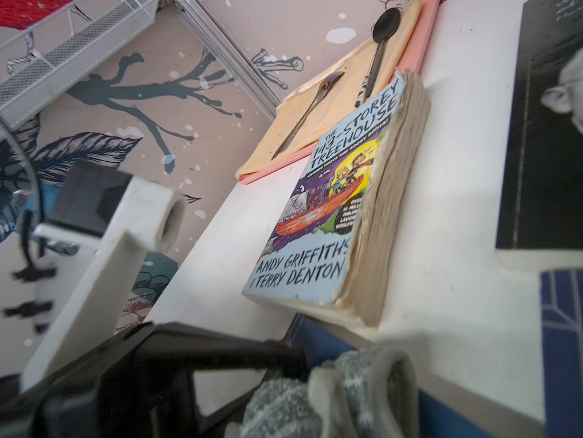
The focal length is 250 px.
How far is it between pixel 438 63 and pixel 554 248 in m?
0.184

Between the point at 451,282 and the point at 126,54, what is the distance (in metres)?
0.659

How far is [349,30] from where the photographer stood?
457 millimetres

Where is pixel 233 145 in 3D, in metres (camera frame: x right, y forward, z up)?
(-0.152, 0.659, 0.180)

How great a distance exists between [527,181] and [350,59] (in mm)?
414

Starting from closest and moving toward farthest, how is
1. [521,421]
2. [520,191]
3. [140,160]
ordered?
[521,421] → [520,191] → [140,160]

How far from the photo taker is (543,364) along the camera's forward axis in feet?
0.183

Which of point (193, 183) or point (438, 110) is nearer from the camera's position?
point (438, 110)

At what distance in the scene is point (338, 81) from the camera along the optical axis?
15.82 inches

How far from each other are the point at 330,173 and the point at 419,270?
87 millimetres

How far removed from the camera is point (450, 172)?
0.409 ft

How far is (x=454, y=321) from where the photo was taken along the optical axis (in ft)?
0.275

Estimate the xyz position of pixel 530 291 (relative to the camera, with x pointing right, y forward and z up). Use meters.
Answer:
(0.076, 0.073, -0.021)

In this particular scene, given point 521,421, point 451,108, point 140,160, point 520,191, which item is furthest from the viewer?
point 140,160

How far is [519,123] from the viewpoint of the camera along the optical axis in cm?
9.8

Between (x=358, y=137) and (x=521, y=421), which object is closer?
(x=521, y=421)

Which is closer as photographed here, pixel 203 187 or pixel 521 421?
pixel 521 421

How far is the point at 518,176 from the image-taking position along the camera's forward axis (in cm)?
8.6

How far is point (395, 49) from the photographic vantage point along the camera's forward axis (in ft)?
0.853

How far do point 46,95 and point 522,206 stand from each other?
0.582 meters

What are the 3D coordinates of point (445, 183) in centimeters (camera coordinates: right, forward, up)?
(8.0, 12.3, 1.7)

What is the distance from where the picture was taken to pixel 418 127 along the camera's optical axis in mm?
155

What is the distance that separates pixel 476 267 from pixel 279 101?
0.692 m
